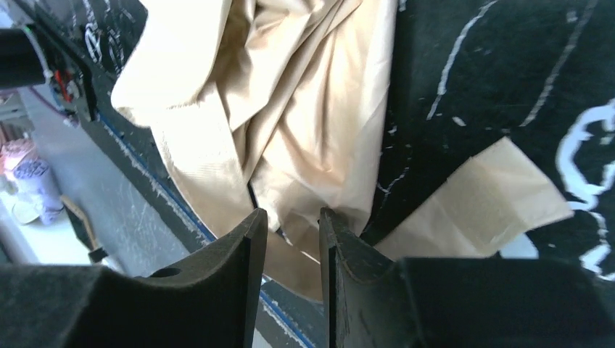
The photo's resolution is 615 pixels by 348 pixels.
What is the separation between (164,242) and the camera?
372 mm

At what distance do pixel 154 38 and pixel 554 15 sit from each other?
14.8cm

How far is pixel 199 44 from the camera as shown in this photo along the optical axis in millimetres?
130

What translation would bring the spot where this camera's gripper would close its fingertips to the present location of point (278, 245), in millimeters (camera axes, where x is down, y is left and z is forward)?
(19, 8, 19)

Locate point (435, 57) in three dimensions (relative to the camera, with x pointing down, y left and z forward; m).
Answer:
(-0.041, -0.043, 0.106)

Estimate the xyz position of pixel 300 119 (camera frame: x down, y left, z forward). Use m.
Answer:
(-0.026, 0.003, 0.142)

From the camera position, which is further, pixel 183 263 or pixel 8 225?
pixel 8 225

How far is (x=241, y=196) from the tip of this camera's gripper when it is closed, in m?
0.031

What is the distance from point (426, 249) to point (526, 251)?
37 millimetres

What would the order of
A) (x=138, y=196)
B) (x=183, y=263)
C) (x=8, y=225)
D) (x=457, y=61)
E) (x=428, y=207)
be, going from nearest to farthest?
(x=183, y=263) → (x=457, y=61) → (x=428, y=207) → (x=138, y=196) → (x=8, y=225)

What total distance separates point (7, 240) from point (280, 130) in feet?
8.733

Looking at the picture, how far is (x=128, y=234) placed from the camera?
0.478 metres

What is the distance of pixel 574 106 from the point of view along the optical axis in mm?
88

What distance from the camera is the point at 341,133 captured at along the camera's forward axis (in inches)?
5.27

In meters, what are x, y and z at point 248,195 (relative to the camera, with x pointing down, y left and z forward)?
(0.009, 0.031, 0.163)

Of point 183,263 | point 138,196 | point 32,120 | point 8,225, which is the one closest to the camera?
point 183,263

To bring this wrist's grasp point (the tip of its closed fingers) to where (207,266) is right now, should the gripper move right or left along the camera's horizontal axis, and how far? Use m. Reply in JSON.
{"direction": "left", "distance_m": 0.017}

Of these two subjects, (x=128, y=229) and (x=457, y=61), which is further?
(x=128, y=229)

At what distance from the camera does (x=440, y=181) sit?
0.401 feet

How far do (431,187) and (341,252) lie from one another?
0.056m

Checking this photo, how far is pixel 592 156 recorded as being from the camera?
0.090 m

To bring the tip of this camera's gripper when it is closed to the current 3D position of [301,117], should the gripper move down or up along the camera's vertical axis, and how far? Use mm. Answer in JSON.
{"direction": "up", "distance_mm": 45}

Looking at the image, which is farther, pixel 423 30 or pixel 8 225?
pixel 8 225

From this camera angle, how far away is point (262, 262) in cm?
15.0

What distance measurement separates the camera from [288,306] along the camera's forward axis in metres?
0.241

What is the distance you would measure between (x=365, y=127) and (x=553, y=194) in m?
0.065

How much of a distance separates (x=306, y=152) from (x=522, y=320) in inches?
4.78
